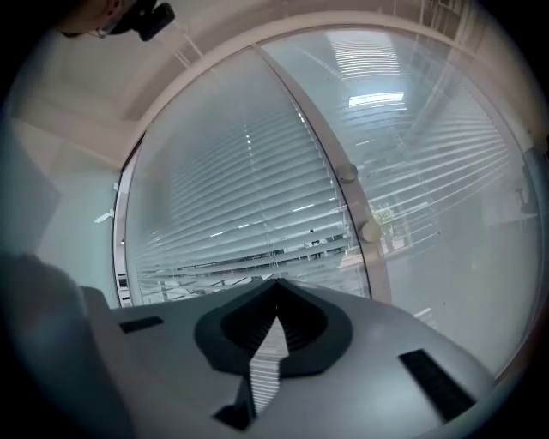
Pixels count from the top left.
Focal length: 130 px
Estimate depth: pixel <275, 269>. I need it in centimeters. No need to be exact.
24
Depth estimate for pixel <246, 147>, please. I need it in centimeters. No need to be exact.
31
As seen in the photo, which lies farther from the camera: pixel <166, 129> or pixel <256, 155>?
pixel <166, 129>
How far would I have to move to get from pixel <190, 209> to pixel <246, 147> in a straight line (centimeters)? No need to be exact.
24
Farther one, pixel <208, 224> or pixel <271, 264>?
pixel <208, 224>
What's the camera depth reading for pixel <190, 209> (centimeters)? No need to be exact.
35
